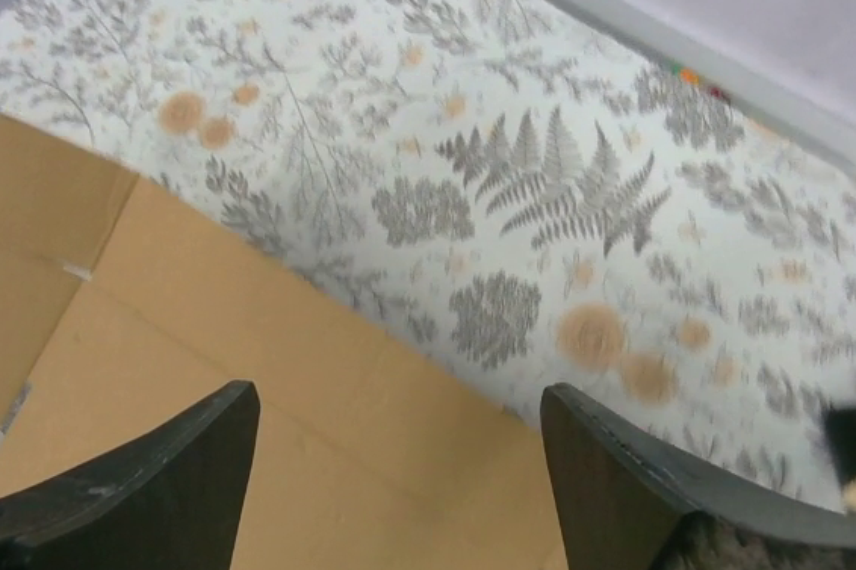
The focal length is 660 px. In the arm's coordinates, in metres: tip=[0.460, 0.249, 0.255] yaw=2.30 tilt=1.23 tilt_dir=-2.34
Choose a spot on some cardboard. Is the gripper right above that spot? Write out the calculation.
Cardboard: pixel (210, 337)
Where the gripper would land: (475, 473)
Error right in the image ≈ -0.114 m
Error up in the image ≈ 0.057 m
Image right, in the arm's axes = (cos(yaw), sin(yaw)) = (cos(2.30), sin(2.30)) = (-0.666, 0.746)
Image up, in the arm's axes = (-sin(yaw), cos(yaw)) = (-0.746, -0.666)
Move = error right × image right + error up × image up = -0.114 × (-0.666, 0.746) + 0.057 × (-0.746, -0.666) = (0.033, -0.123) m
Goal = tip + move = (0.460, 0.249) + (0.033, -0.123) = (0.493, 0.126) m
Length of the move = √(0.033² + (-0.123)²) = 0.127 m
Lined up (within 0.02 m)? 0.127 ≥ 0.02, so no
